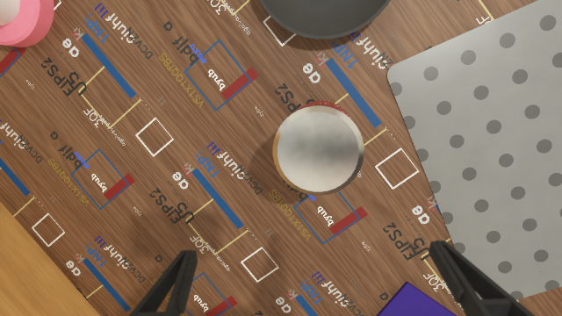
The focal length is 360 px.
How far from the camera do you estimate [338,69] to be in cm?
35.9

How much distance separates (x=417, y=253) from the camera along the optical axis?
1.260 ft

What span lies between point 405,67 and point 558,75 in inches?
5.47

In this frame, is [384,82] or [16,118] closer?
[384,82]

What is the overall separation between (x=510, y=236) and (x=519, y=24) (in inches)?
8.18

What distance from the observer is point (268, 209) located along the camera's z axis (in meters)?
0.40

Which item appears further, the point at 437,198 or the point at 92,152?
the point at 92,152

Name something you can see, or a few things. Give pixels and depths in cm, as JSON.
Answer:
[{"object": "can", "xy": [318, 149], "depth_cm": 25.3}]

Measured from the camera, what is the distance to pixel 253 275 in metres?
0.41

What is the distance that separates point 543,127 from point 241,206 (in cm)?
31.3

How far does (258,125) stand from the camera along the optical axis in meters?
0.38

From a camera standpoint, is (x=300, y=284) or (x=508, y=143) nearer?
(x=508, y=143)

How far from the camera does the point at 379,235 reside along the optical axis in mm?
386

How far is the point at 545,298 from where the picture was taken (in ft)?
1.23

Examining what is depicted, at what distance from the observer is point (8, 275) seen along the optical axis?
393 millimetres

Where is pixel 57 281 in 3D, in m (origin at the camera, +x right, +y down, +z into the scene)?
(-0.272, 0.150, 0.434)

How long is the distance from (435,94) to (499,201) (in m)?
0.13

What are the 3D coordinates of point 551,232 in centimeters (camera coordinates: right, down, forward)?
(27.3, 7.5, 36.0)
